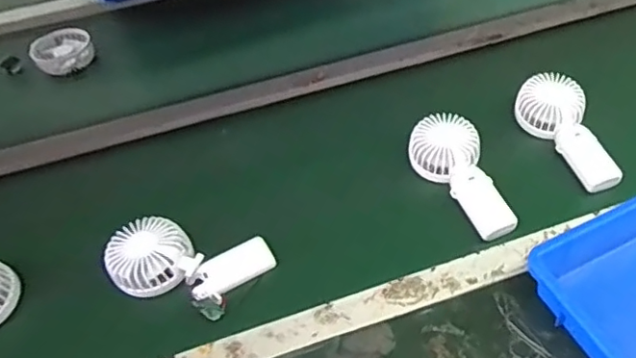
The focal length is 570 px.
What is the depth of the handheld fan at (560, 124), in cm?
71.8
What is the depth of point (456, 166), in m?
0.663
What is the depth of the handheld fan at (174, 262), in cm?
62.5
